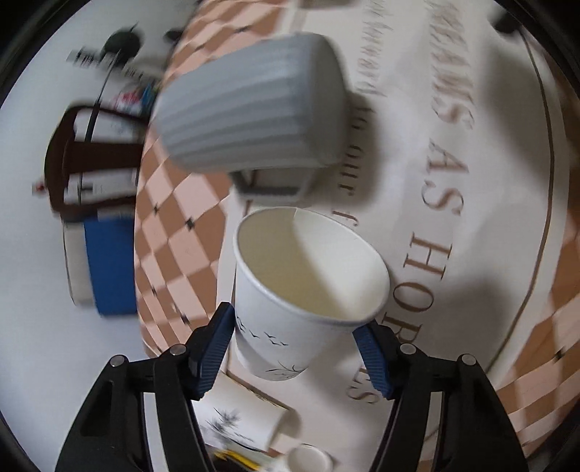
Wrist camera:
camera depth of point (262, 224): 0.12 metres
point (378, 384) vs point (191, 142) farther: Point (191, 142)
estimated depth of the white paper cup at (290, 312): 0.07 metres
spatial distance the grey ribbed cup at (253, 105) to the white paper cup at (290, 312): 0.08 metres
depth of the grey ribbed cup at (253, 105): 0.08 metres
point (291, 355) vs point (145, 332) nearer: Point (291, 355)
